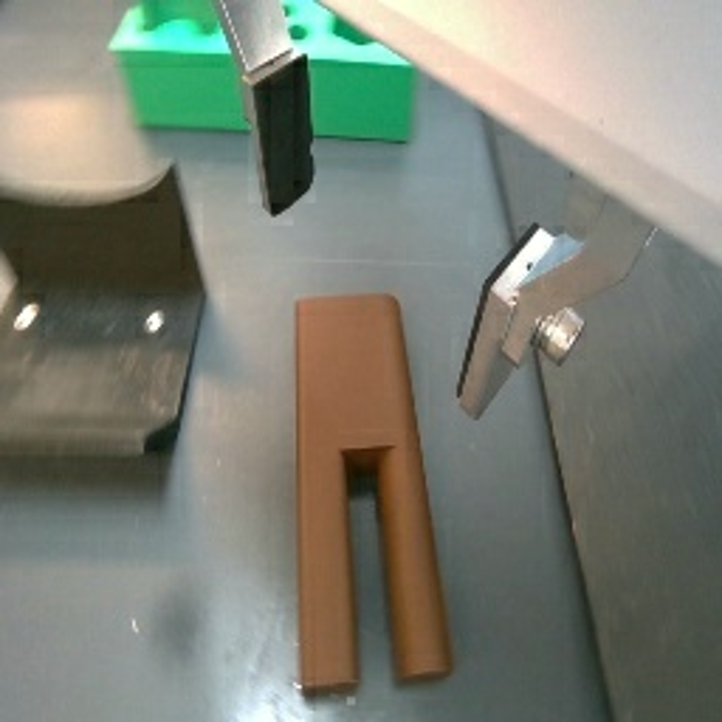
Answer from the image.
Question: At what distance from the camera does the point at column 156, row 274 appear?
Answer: 10.6 in

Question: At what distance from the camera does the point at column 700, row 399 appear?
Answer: 7.5 in

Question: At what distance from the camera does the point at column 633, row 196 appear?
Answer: 2.5 in

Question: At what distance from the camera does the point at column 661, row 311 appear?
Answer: 8.5 in

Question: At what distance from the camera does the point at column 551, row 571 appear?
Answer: 8.4 in

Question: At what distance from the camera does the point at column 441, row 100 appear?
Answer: 15.7 in

